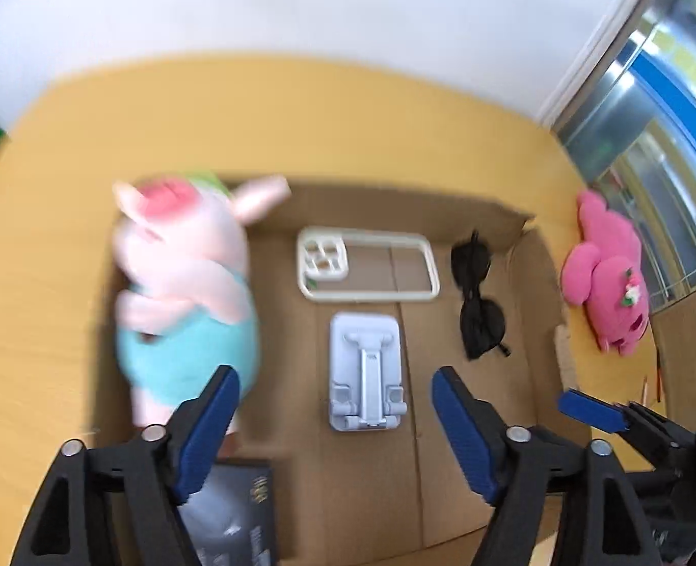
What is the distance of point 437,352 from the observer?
0.306 m

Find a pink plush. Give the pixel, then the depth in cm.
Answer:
[606, 276], 36.0 cm

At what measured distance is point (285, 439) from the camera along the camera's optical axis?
237mm

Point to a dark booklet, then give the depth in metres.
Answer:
(234, 520), 0.162 metres

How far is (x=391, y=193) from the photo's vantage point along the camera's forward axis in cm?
29.4

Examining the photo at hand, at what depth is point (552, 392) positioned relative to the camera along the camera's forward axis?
0.283 m

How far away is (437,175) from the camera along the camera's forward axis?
441 mm

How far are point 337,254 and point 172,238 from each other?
0.591 feet

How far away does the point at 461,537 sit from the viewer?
0.224 m

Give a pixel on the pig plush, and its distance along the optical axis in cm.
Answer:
[188, 286], 16.7 cm

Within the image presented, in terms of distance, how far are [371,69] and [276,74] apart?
8.56 inches

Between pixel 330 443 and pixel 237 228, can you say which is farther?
pixel 330 443

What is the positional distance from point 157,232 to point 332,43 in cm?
59.9

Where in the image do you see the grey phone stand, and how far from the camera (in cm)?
(366, 372), 26.2 cm

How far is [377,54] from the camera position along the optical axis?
21.79 inches

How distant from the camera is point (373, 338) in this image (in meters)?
0.279

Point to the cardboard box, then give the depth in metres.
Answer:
(534, 291), 0.330 metres

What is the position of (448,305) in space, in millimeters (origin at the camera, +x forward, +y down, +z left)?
(334, 24, -111)

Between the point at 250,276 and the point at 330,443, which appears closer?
the point at 330,443

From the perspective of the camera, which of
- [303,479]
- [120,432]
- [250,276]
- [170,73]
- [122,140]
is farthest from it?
[170,73]

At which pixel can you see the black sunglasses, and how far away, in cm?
(478, 311), 30.7 cm

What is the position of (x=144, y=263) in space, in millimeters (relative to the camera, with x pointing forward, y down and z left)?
(166, -12, 127)

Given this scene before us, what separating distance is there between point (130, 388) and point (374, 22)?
2.362ft
